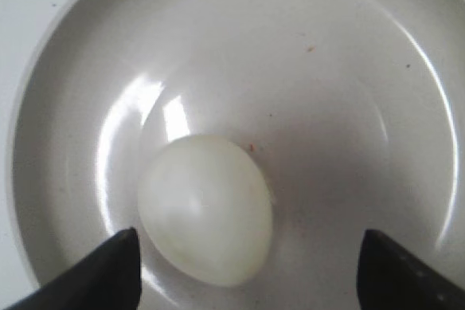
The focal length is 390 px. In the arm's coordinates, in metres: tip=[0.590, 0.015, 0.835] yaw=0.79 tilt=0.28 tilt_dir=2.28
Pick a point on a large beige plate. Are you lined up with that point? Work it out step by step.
Large beige plate: at (353, 80)
Where the gripper would land: (243, 213)
Gap right in the image ≈ 0.051 m
Gap up in the image ≈ 0.064 m
Image right, in the arm's axes = (cos(yaw), sin(yaw)) = (cos(0.79), sin(0.79)) = (0.704, 0.710)
Image up, in the arm's axes = (-sin(yaw), cos(yaw)) = (-0.710, 0.704)
Move = gap right × image right + gap up × image up = 0.051 × (0.704, 0.710) + 0.064 × (-0.710, 0.704) = (-0.010, 0.081) m
Goal = tip + move = (0.590, 0.015) + (-0.010, 0.081) = (0.580, 0.096) m
Distance to move = √((-0.010)² + 0.081²) = 0.082 m
Lined up (within 0.02 m)? 0.082 ≥ 0.02, so no
